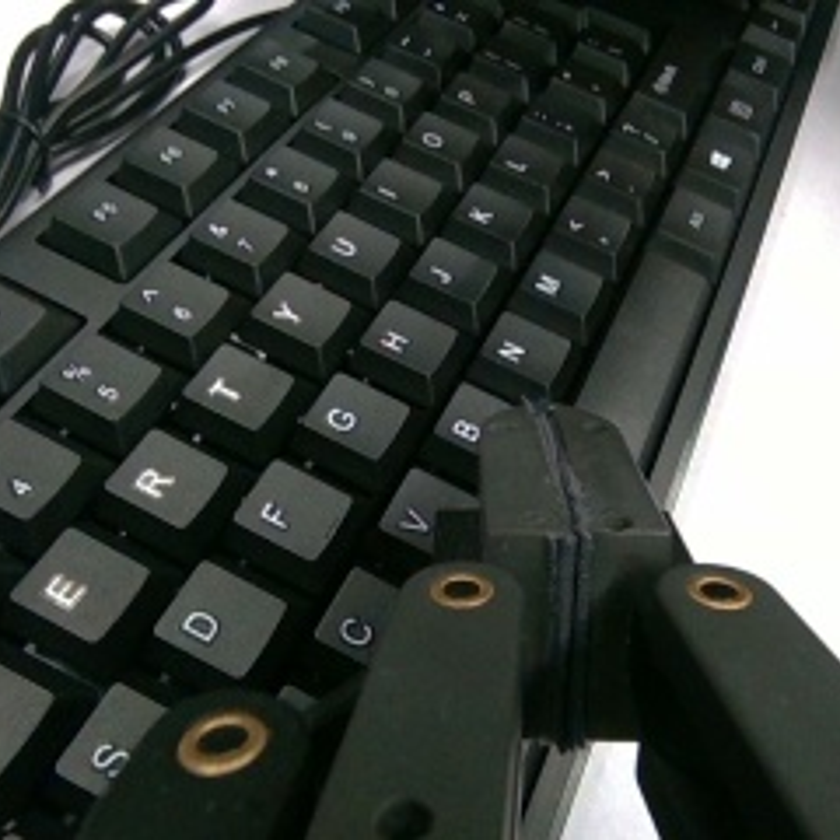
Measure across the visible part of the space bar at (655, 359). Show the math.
Real size ≈ 1.6 cm
Edge pixels: (608, 339), (685, 373)
Size in pixels = √((685 - 608)² + (373 - 339)²) = 84 px
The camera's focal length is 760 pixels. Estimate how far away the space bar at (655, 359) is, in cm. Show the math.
Depth = focal length × real size / size in pixels = 760 × 1.6 / 84 = 14.5 cm
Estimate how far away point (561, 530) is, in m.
0.07
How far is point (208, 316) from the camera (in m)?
0.13
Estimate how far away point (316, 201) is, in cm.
14.6
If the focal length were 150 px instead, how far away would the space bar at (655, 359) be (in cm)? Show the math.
Depth = focal length × real size / size in pixels = 150 × 1.6 / 84 = 2.9 cm
